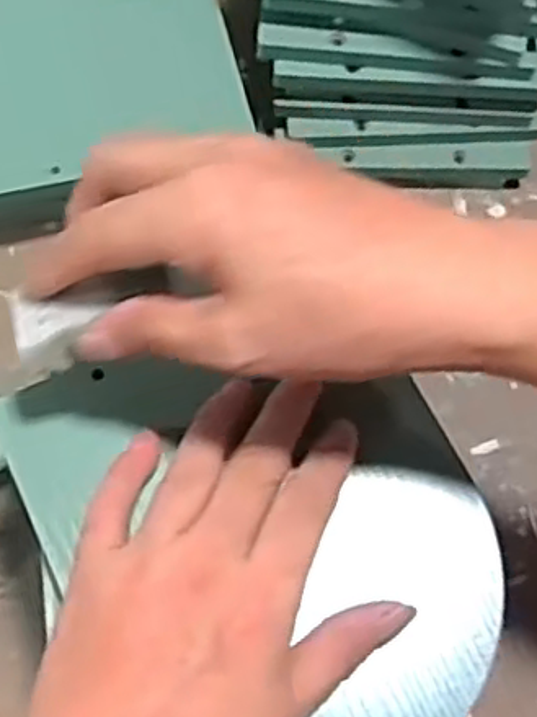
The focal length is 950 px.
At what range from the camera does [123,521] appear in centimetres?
32.1

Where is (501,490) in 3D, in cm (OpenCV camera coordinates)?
(12.3, 6.9, 50.6)

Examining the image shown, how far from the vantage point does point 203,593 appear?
299 mm

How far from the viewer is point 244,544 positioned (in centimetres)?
30.8

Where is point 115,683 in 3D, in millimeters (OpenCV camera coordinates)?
(-45, 94, 287)

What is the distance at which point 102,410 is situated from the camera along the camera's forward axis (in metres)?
0.358

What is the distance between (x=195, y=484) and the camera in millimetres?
321

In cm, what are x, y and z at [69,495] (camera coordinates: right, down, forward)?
(-7.1, 4.8, 34.6)

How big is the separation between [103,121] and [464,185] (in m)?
0.216

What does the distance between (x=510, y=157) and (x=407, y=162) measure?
0.196ft

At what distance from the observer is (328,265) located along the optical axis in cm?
26.6

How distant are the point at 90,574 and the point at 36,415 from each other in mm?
67

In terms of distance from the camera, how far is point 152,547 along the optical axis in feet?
1.019

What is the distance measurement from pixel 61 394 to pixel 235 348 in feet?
0.344

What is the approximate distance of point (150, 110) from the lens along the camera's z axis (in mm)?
540

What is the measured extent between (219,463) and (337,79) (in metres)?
0.271

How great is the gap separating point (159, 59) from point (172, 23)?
0.070 feet

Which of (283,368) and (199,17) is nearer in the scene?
(283,368)

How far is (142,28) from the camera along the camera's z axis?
529 mm
